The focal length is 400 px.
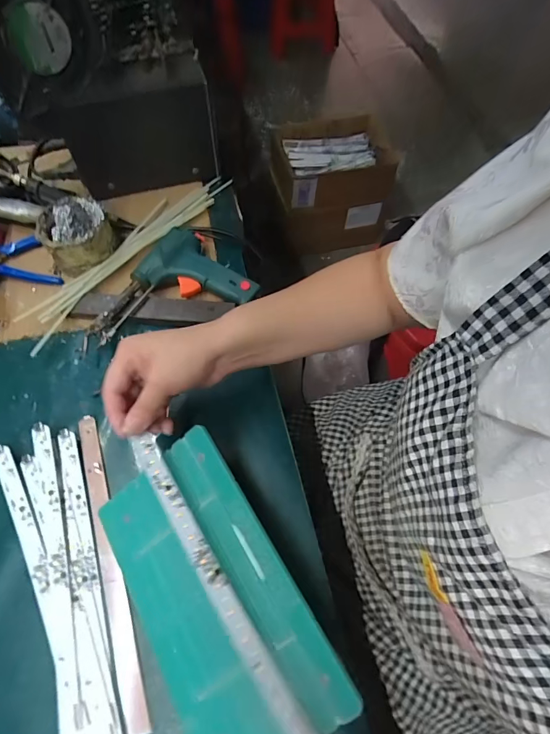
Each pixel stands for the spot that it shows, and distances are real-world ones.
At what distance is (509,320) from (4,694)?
1.597 ft

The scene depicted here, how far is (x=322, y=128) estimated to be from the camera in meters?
1.304

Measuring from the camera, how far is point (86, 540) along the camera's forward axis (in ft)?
1.252

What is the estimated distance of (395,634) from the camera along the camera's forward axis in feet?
1.382

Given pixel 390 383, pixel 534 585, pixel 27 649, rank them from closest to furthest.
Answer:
pixel 534 585, pixel 27 649, pixel 390 383

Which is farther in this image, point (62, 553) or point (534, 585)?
point (62, 553)

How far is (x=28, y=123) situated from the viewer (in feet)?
1.499

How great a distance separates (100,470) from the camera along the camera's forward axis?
41.1 cm

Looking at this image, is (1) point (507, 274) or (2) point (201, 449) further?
(2) point (201, 449)

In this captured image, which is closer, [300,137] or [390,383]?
[390,383]

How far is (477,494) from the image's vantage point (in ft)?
0.760

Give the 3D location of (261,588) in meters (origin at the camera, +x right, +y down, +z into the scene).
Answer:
(-0.010, 0.171, 0.308)

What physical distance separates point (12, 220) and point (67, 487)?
37.3 centimetres

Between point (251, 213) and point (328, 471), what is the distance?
1298 millimetres

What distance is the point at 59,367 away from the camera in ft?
1.547

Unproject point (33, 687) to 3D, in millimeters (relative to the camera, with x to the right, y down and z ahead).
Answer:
(-206, 274, 339)

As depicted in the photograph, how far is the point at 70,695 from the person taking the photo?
13.01 inches

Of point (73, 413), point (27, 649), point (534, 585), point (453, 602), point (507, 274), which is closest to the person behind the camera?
point (534, 585)

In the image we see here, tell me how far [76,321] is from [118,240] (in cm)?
12.6

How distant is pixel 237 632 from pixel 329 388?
0.688 metres

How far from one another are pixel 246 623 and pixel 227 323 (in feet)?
0.790

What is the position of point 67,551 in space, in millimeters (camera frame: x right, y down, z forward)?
(-196, 174, 376)

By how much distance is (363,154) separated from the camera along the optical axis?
4.258 feet
